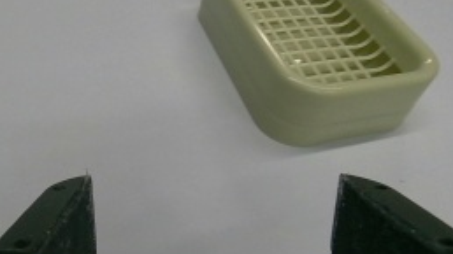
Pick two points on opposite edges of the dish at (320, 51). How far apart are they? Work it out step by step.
True span: about 10.4 cm
Edge pixels: (218, 57), (436, 57)
Span in the image = 436 - 218 = 218 px
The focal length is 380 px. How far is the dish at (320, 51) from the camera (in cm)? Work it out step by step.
Depth = focal length * true span / span in the image = 380 * 10.4 / 218 = 18.1 cm
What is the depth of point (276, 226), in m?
0.15
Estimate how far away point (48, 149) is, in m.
0.17
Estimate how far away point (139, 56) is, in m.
0.21
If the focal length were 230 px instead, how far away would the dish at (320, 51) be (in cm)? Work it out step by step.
Depth = focal length * true span / span in the image = 230 * 10.4 / 218 = 11.0 cm
